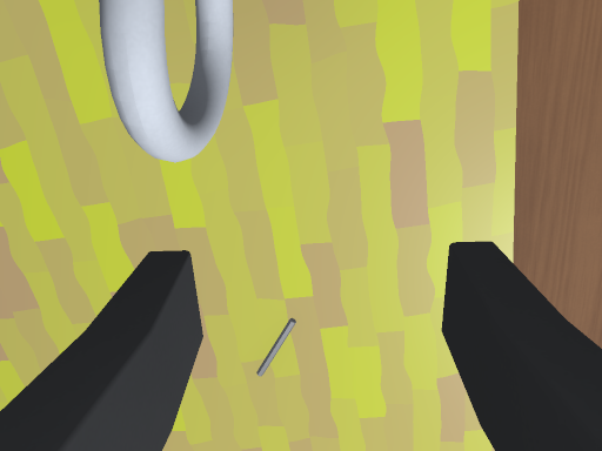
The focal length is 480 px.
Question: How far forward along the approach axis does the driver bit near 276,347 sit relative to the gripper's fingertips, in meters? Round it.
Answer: Around 0.07 meters to go.

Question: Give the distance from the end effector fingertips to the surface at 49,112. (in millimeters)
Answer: The fingertips are 121 millimeters from the surface at 49,112.

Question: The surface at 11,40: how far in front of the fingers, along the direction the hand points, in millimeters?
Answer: Estimated 74 millimeters.

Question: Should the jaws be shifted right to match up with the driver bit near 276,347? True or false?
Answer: False.

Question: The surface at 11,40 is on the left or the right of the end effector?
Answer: The answer is left.

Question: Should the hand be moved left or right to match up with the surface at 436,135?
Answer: Should be right.

